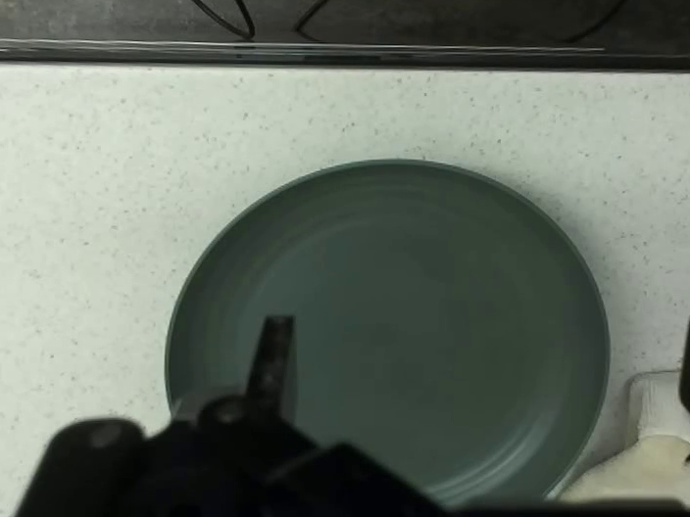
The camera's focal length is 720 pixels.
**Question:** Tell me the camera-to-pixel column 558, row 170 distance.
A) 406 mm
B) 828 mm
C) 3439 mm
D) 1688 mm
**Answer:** A) 406 mm

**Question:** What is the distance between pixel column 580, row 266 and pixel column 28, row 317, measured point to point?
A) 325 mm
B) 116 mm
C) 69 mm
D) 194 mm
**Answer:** A) 325 mm

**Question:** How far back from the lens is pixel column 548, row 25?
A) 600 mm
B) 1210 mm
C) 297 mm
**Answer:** B) 1210 mm

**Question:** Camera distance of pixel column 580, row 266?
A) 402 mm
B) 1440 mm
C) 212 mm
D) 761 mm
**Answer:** A) 402 mm

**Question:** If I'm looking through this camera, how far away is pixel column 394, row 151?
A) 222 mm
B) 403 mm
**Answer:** B) 403 mm

